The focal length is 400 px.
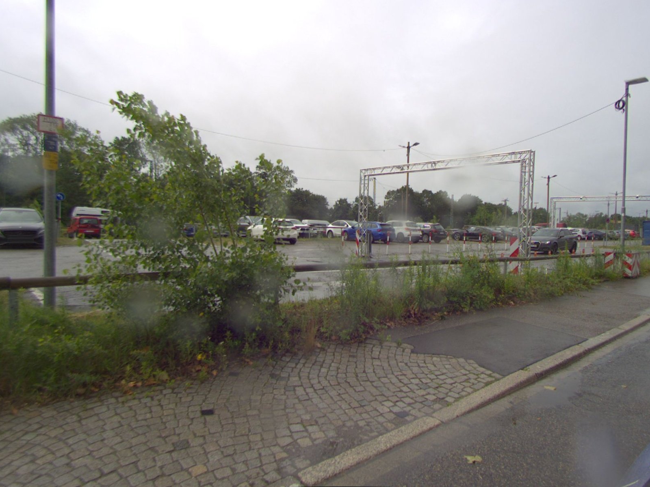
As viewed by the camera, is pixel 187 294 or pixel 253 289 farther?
pixel 253 289

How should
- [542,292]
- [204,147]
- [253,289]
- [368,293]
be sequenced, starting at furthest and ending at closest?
[542,292] > [368,293] > [253,289] > [204,147]

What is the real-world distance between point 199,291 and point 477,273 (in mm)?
5825

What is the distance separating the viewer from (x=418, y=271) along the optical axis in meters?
6.82

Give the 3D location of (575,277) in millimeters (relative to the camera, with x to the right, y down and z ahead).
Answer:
(6441, 844, 10085)

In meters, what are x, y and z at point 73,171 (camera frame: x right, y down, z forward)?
(-2.48, -0.68, 4.09)

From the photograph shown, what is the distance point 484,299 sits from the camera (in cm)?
727

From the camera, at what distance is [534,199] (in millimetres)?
11157

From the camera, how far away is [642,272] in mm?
12991

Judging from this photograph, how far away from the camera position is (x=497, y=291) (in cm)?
811

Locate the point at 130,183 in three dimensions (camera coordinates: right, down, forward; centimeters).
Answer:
(-215, -64, 457)

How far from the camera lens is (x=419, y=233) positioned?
29.3m

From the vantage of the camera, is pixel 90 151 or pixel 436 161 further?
pixel 436 161

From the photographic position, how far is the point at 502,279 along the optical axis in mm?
8084

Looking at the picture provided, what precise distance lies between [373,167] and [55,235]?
12.6 meters

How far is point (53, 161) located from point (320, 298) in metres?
4.07

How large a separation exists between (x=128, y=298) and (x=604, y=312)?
785 cm

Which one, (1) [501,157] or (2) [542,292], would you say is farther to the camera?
(1) [501,157]

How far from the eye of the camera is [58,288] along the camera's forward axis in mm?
4872

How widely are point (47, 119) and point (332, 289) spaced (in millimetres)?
3899

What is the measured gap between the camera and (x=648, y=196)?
23.2 metres

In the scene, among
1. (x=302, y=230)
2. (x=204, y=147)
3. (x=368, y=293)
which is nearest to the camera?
(x=204, y=147)

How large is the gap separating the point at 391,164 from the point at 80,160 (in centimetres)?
1259
